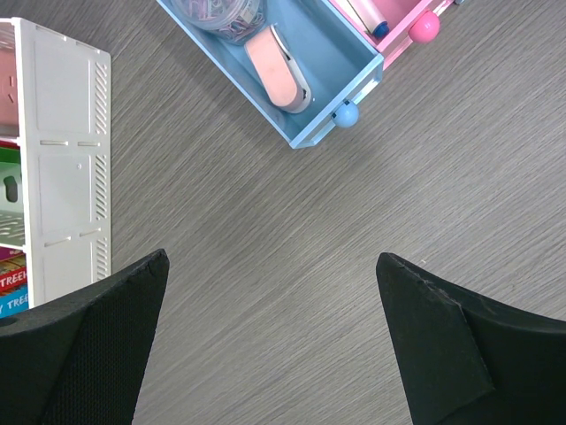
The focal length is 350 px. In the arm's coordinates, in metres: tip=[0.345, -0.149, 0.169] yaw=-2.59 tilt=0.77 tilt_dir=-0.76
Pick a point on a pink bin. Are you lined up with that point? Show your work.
Pink bin: at (400, 34)
Where the gripper would land if lowered straight down: (320, 212)
Error right in the image ≈ 0.054 m
Error up in the image ≈ 0.116 m
Image right, in the arm's axes = (cos(yaw), sin(yaw)) = (cos(-2.59), sin(-2.59)) = (-0.852, -0.524)
Image up, in the arm's axes = (-sin(yaw), cos(yaw)) = (0.524, -0.852)
Move = error right × image right + error up × image up = 0.054 × (-0.852, -0.524) + 0.116 × (0.524, -0.852) = (0.015, -0.127) m
Target = tip + move = (0.345, -0.149) + (0.015, -0.127) = (0.360, -0.276) m
Distance to move = √(0.015² + (-0.127)²) = 0.128 m
Lined up (within 0.02 m)? 0.128 ≥ 0.02, so no
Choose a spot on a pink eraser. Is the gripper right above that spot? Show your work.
Pink eraser: at (277, 72)
Where the gripper would land if lowered straight down: (320, 212)
Error right in the image ≈ -0.027 m
Error up in the image ≈ 0.105 m
Image right, in the arm's axes = (cos(yaw), sin(yaw)) = (cos(-2.59), sin(-2.59)) = (-0.852, -0.524)
Image up, in the arm's axes = (-sin(yaw), cos(yaw)) = (0.524, -0.852)
Move = error right × image right + error up × image up = -0.027 × (-0.852, -0.524) + 0.105 × (0.524, -0.852) = (0.078, -0.075) m
Target = tip + move = (0.345, -0.149) + (0.078, -0.075) = (0.423, -0.224) m
Distance to move = √(0.078² + (-0.075)²) = 0.108 m
Lined up (within 0.02 m)? 0.108 ≥ 0.02, so no
